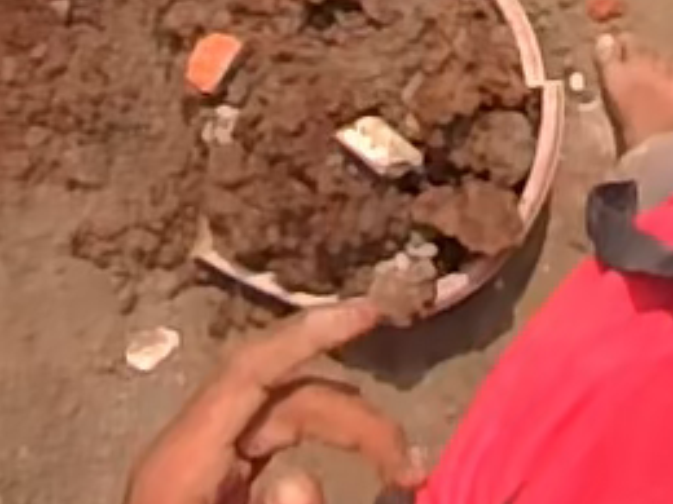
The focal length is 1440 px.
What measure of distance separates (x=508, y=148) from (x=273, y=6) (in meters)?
0.312

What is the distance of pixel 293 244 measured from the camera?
1.622 m

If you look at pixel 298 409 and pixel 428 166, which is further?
pixel 428 166

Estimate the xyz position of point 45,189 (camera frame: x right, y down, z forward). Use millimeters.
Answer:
(-355, -77, 1806)

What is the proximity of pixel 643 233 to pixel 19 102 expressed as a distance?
1333 millimetres

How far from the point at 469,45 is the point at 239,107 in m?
0.272

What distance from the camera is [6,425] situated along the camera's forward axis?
70.34 inches

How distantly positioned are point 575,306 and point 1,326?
118.0 centimetres

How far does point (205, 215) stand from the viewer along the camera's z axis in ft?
5.506

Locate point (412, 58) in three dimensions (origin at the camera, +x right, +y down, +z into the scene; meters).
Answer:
(0.081, -0.205, 1.517)

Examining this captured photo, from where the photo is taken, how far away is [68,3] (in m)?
1.844

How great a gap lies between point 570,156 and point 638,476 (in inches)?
46.82

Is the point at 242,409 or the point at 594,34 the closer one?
the point at 242,409

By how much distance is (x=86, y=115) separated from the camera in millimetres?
1820

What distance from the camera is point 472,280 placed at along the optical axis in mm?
1543

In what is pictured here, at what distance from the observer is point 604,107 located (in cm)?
162.4

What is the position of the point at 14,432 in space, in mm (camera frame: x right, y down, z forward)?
(-384, 216, 1793)

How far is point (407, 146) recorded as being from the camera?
58.77 inches

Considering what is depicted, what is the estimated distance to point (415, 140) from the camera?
4.898 ft

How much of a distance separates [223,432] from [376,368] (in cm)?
118.4
